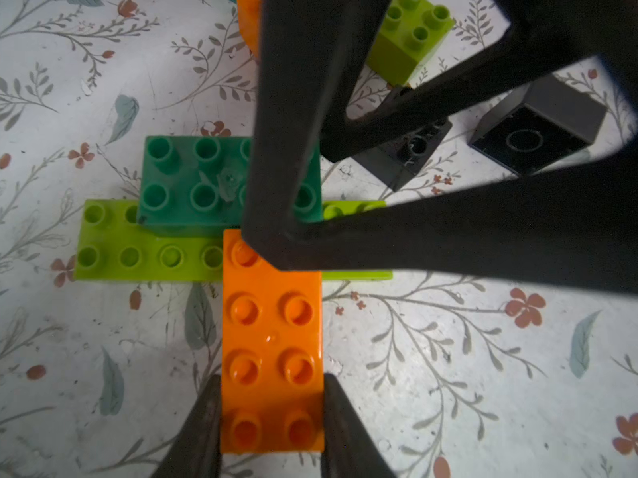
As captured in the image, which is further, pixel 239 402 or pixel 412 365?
pixel 412 365

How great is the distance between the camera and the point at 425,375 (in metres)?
0.123

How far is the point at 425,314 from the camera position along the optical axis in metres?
0.128

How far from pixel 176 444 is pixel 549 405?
0.147 meters

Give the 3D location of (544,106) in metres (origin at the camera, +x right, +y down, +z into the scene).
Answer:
(0.086, -0.049, 0.121)

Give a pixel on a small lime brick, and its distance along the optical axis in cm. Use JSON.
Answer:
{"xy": [408, 37], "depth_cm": 12.9}

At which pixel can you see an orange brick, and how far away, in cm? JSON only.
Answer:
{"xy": [271, 323], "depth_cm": 8.0}

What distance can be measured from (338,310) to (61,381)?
12.0 centimetres

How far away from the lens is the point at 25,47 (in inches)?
4.64

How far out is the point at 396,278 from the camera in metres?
0.128

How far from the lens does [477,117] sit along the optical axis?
15.1 centimetres

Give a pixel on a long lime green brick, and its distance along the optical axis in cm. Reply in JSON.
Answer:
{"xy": [143, 256], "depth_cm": 9.1}

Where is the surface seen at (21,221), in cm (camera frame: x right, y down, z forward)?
(-13.8, -0.8, 10.3)

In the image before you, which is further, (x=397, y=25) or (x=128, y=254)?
(x=397, y=25)

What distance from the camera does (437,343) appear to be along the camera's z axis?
4.97 inches

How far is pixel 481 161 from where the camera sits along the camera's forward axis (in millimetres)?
147

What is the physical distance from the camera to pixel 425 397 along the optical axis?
12.1cm

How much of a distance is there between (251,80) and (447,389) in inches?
6.44

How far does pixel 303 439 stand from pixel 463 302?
3.59 inches

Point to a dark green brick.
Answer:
(193, 187)

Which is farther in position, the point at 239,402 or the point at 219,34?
the point at 219,34
